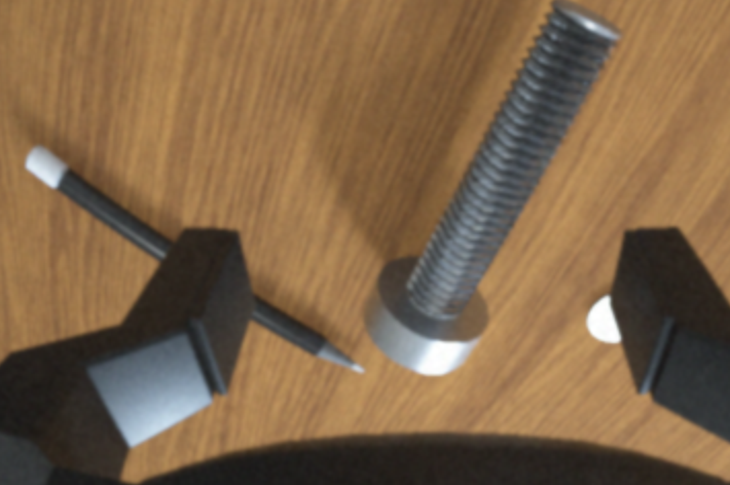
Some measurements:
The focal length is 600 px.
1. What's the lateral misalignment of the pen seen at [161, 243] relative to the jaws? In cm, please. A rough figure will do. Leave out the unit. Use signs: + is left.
8
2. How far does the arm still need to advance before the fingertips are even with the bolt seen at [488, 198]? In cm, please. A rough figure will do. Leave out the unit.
3
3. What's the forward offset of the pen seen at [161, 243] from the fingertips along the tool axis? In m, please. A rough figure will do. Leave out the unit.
0.05
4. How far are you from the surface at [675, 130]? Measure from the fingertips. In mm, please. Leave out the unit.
77
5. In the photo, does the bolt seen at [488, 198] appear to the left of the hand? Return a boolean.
false
